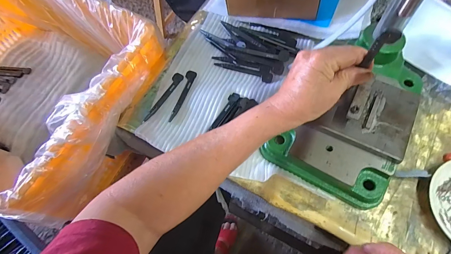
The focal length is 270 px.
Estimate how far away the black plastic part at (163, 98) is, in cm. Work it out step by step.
Endpoints: (181, 74), (142, 122)
Physical span ≈ 9.7 cm
Span in the image = √((181 − 142)² + (122 − 74)²) = 62 px
Depth = focal length × physical span ÷ span in the image = 270 × 9.7 ÷ 62 = 42.2 cm
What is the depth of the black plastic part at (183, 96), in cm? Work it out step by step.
Endpoints: (193, 71), (168, 121)
Physical span ≈ 8.9 cm
Span in the image = √((193 − 168)² + (121 − 71)²) = 56 px
Depth = focal length × physical span ÷ span in the image = 270 × 8.9 ÷ 56 = 42.9 cm
